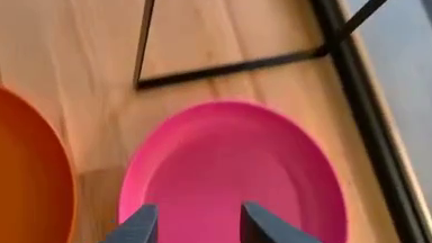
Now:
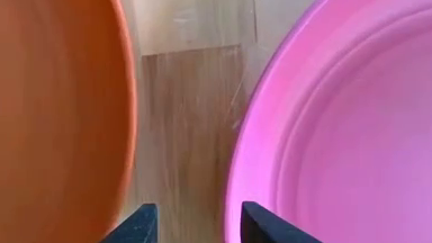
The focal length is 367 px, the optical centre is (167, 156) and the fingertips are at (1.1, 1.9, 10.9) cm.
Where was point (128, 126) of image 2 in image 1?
[73, 210]
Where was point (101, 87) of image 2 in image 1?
[61, 188]
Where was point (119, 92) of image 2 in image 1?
[68, 191]
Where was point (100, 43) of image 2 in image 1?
[59, 168]
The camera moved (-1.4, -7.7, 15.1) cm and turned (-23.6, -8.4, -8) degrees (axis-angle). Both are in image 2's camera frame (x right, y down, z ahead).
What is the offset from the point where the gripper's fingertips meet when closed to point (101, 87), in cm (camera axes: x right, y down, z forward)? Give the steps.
Same point in image 1: (61, 188)
Lens distortion: small
With the camera's turn undone = (61, 188) rotated by (23.6, 8.4, 8) degrees = (121, 22)
Parallax in y = 22 - 87 = -65 px
Pixels from centre = 22 - 156 = -134 px
Depth = (focal length * move down - pixels from centre * move ahead) / parallax = (367 * (-7.7) - (-134) * 15.1) / (-65) = (-2825.9 - (-2023.4)) / (-65) = -802.5 / (-65) = 12.3 cm
Right of the camera = (x - centre x) * depth / focal length = (101 - 167) * 12.3 / 367 = -2.2 cm
Down from the camera = (y - centre y) * depth / focal length = (87 - 156) * 12.3 / 367 = -2.3 cm
From the fingertips = (right, down, depth) - fingertips = (-2.2, -2.3, 12.3) - (1.1, 1.9, 10.9) = (-3.3, -4.2, 1.4) cm
Between the fingers? no
